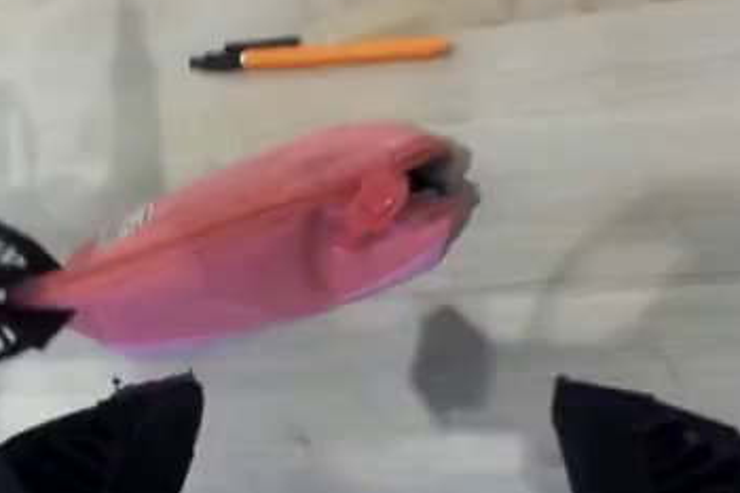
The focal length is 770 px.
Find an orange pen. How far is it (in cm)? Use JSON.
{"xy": [273, 51], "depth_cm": 41.7}
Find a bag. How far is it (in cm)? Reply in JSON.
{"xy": [316, 223], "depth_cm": 33.7}
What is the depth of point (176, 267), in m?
0.353
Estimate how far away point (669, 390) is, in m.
0.385
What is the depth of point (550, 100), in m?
0.388
